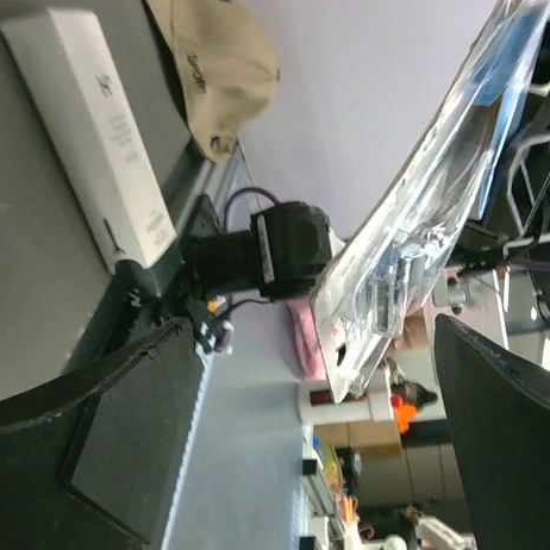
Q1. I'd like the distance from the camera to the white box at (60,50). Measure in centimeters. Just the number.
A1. 26.6

